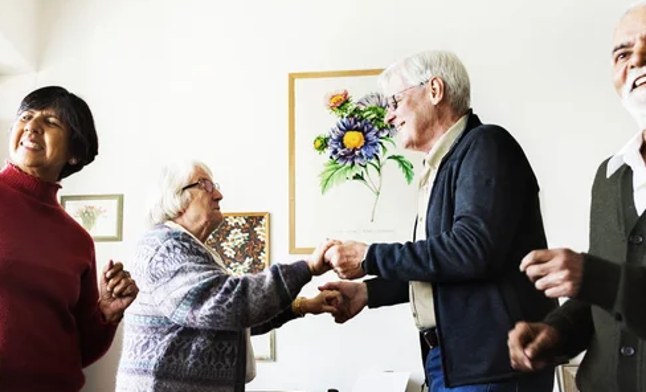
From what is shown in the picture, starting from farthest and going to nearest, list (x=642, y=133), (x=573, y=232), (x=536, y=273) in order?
(x=573, y=232), (x=642, y=133), (x=536, y=273)

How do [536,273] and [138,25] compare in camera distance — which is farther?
[138,25]

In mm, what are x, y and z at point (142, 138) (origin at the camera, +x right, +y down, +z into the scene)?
(-919, -293, 3752)

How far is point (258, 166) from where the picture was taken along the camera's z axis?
3.66 metres

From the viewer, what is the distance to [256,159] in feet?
12.0

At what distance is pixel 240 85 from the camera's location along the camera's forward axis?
3756mm

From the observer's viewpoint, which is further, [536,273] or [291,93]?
[291,93]

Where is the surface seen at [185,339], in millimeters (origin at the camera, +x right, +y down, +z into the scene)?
(-348, 365, 1878)

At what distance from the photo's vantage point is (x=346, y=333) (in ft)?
11.4

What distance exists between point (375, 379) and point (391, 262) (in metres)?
1.79

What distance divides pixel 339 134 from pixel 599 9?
1395mm

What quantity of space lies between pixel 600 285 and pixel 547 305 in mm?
580

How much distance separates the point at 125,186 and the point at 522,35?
2.11 metres

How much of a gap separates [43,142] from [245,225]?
1.83m

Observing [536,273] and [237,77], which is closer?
[536,273]

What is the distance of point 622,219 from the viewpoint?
4.04 feet

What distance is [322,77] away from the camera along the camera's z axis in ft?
12.1

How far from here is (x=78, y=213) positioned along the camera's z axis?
3.70 metres

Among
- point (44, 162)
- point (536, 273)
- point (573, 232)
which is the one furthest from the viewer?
point (573, 232)

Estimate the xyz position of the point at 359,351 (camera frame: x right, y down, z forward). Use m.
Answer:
(0.17, 0.72, 3.43)

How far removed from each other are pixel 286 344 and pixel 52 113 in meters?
1.94

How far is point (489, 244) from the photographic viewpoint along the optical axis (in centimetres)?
155

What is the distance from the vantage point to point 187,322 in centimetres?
183
